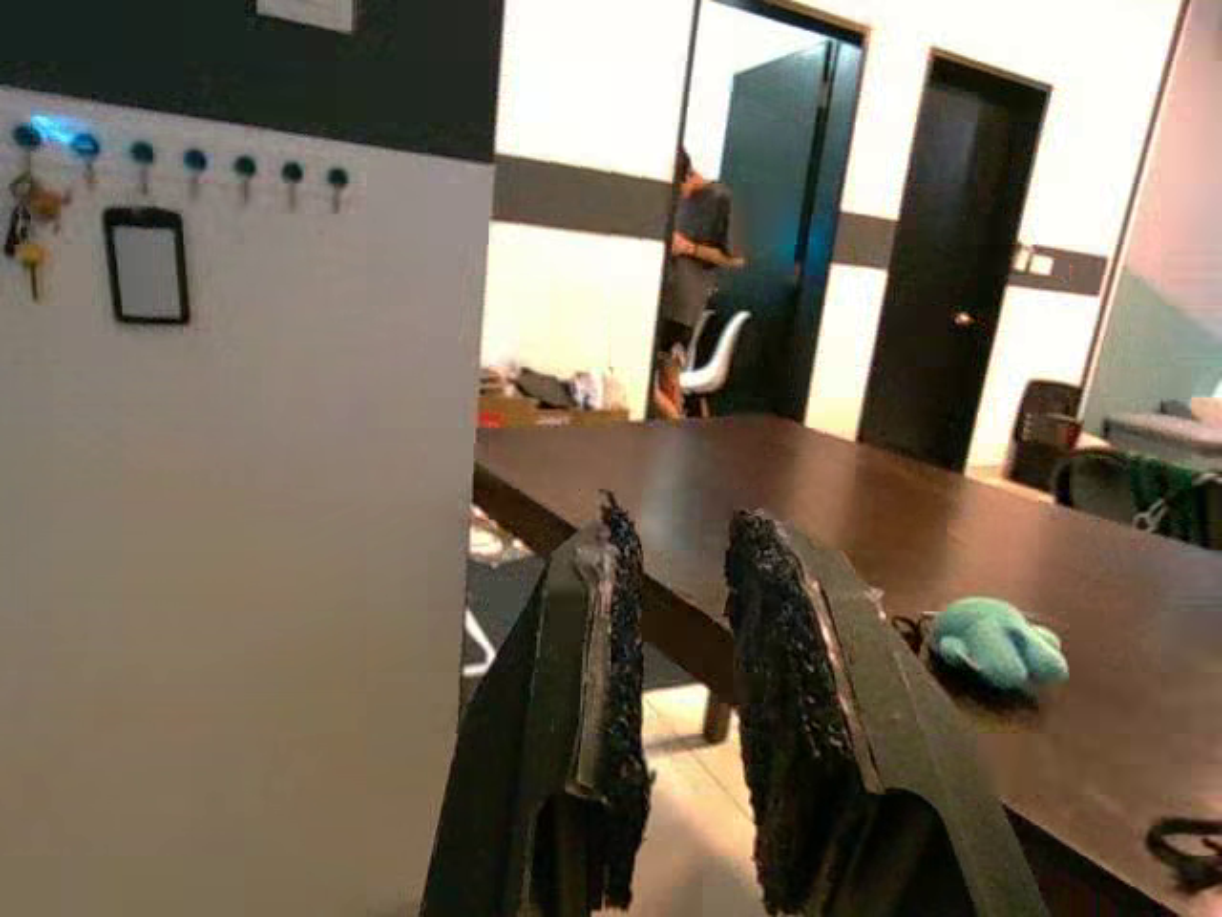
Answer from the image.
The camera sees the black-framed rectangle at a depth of 62.1 cm.
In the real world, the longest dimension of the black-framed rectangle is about 9.3 cm.
